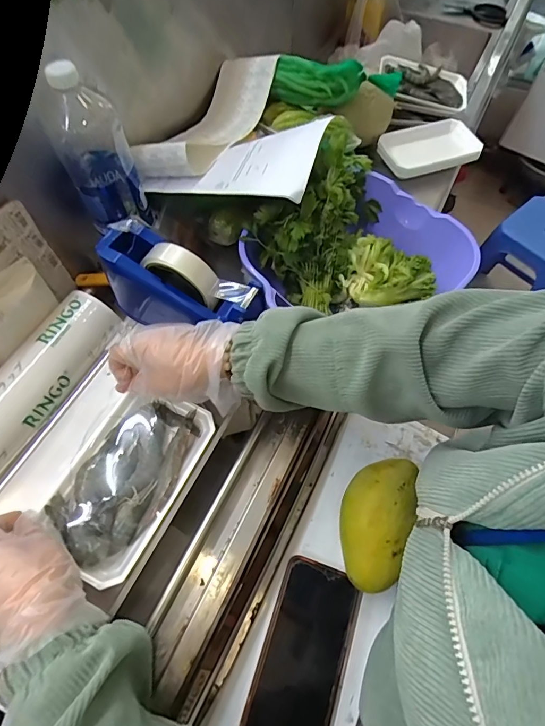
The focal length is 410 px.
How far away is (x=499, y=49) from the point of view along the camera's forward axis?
4.122 feet

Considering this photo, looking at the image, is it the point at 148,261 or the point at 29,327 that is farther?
the point at 29,327

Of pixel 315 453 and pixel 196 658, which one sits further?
pixel 315 453

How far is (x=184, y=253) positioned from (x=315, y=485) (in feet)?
1.00

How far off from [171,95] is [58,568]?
0.73m

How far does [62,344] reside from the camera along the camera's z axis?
52.5 cm

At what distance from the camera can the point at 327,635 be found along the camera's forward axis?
1.678ft

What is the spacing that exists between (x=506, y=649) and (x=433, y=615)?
0.06 meters

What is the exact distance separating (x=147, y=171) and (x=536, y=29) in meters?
2.07

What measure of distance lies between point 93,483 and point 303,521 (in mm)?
229

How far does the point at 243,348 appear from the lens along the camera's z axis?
373mm

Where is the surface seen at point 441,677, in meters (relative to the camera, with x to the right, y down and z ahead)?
(0.091, 0.169, 0.216)

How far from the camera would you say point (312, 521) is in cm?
46.3

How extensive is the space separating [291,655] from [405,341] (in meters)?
0.61

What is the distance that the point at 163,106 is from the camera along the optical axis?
69.1 cm

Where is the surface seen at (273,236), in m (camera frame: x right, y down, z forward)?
(0.002, -0.185, 0.594)

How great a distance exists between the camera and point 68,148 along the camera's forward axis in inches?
19.09

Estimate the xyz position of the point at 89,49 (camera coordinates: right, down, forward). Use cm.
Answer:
(-24.1, -41.3, 53.7)

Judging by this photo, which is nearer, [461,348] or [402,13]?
[461,348]

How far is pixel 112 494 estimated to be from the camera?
0.40 metres

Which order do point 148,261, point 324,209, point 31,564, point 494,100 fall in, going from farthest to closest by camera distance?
point 494,100, point 324,209, point 148,261, point 31,564

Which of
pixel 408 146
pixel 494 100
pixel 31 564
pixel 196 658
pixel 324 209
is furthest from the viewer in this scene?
pixel 494 100

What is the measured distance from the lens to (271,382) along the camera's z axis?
1.216 feet
